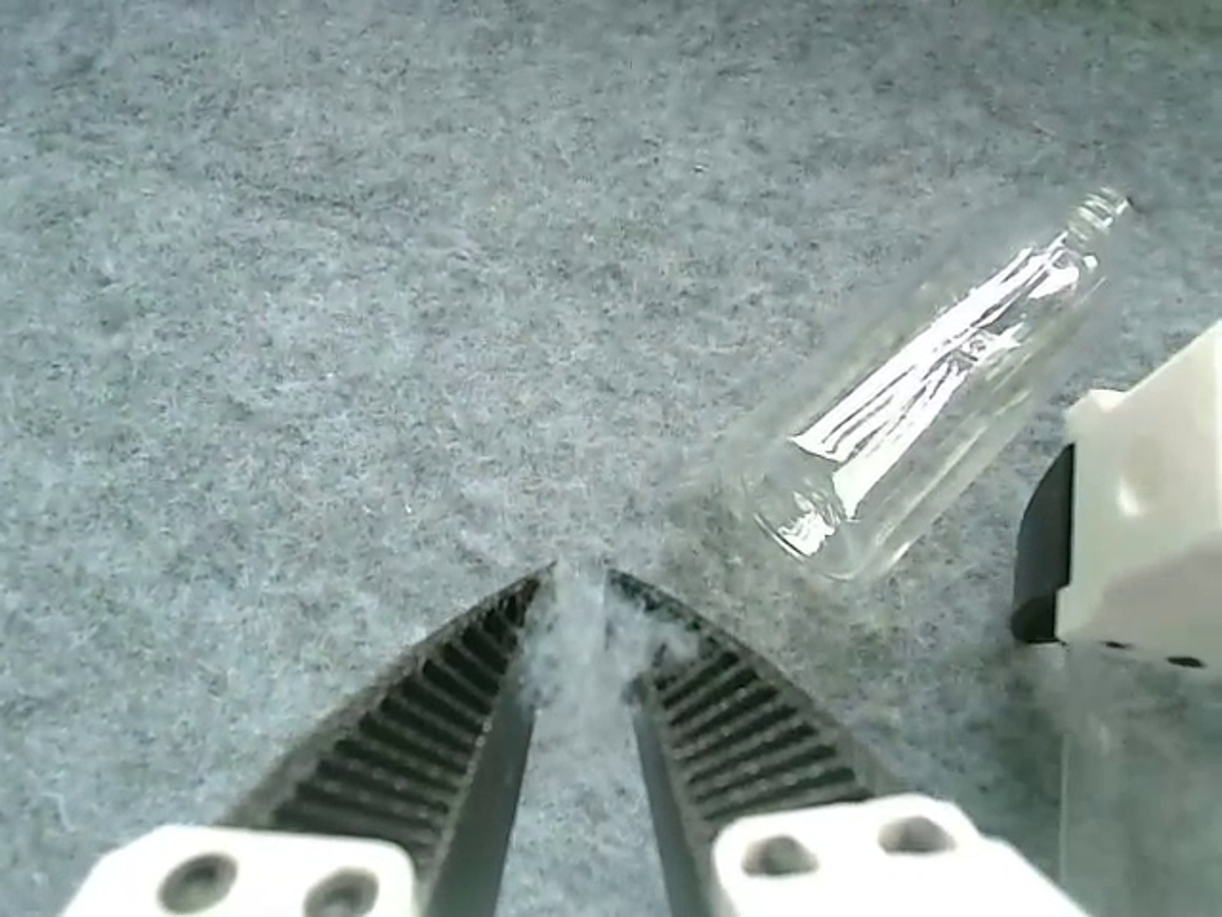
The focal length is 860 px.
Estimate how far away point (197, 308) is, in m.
0.21
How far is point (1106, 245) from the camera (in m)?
0.23
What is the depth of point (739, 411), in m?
0.20
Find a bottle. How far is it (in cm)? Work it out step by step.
Pixel: (846, 467)
Edge pixels: (889, 312), (1013, 437)
Size in pixels = sqrt((1013 - 889)^2 + (437 - 312)^2) = 176 px
Real size: about 4.2 cm
Depth = focal length * real size / size in pixels = 860 * 4.2 / 176 = 20.5 cm
